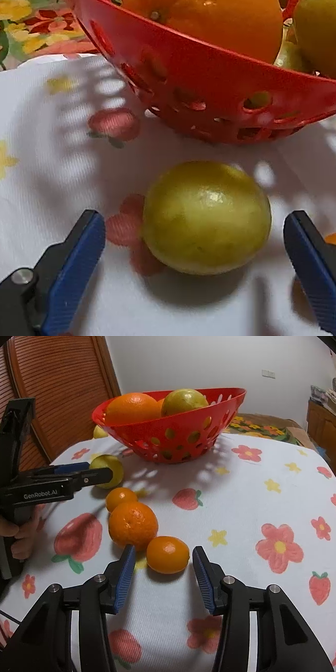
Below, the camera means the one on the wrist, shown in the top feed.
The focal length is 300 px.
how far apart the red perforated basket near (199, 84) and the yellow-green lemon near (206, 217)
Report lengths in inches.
Straight line: 2.0 inches.
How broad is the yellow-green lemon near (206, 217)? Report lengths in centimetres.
5.3 centimetres wide.
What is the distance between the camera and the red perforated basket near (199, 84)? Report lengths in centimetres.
The depth is 11.5 centimetres.
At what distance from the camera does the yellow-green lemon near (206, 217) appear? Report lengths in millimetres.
Estimated at 106 millimetres.
